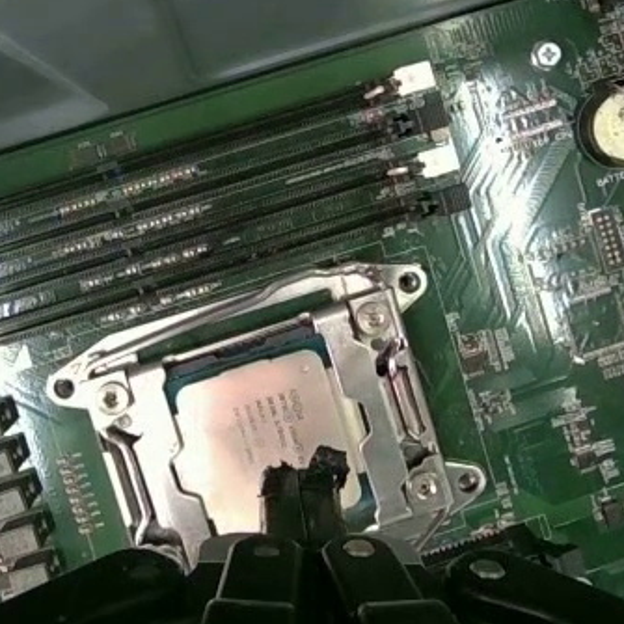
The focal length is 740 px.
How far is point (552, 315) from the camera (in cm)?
19.8
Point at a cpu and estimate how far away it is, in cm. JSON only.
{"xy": [261, 410], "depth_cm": 18.8}
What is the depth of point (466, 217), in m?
0.197
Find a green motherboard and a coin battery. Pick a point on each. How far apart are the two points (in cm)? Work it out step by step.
Green motherboard: pixel (574, 312), depth ≈ 19.8 cm
Coin battery: pixel (621, 123), depth ≈ 19.1 cm
Difference across the image ≈ 5.1 cm
Depth difference = 19.8 − 19.1 = 0.7 cm
Total distance = √(difference across the image² + depth difference²) = √(5.1² + 0.7²) = 5.1 cm
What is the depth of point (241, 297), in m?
0.192
